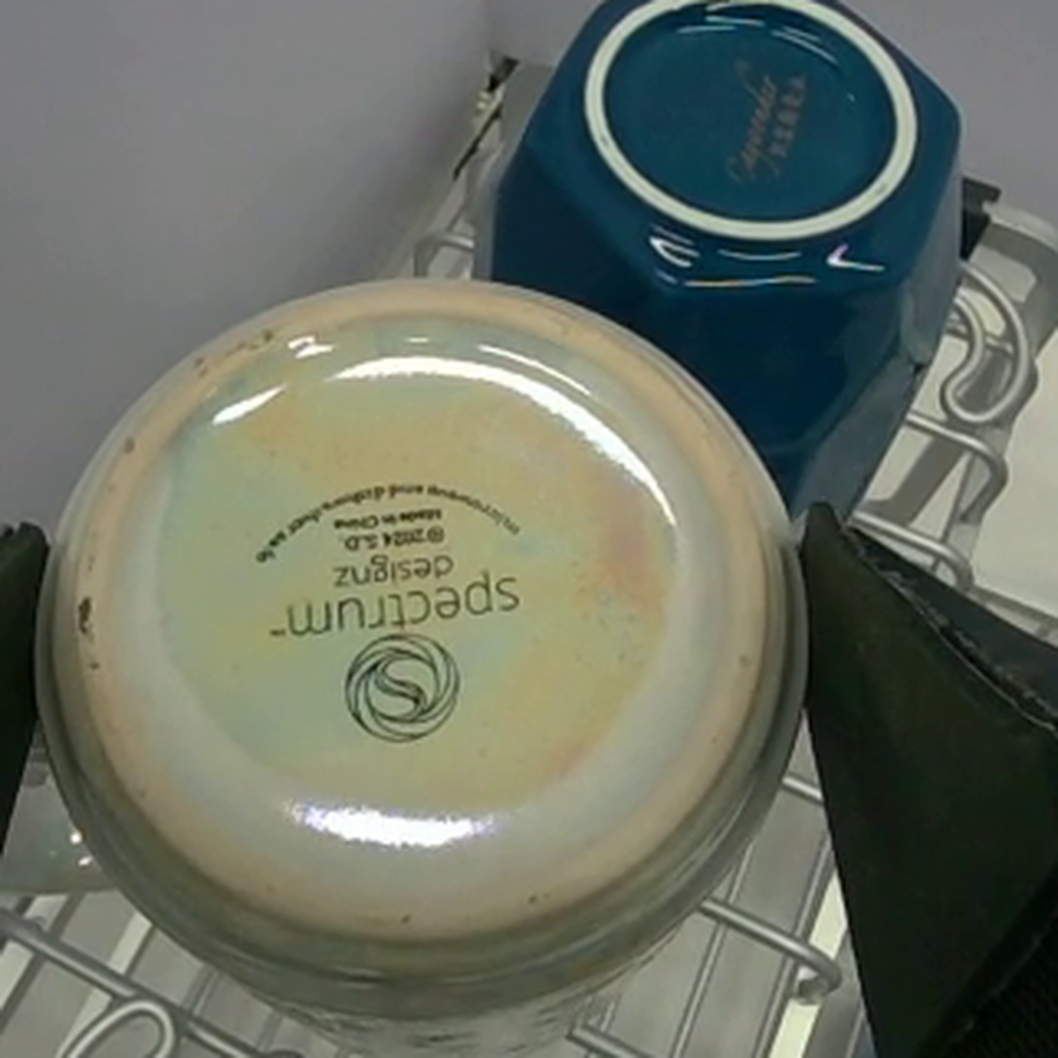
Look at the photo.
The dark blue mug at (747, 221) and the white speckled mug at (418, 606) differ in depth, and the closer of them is the white speckled mug.
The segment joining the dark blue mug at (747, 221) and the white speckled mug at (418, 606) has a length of 7.1 cm.
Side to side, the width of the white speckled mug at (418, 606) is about 8.2 cm.
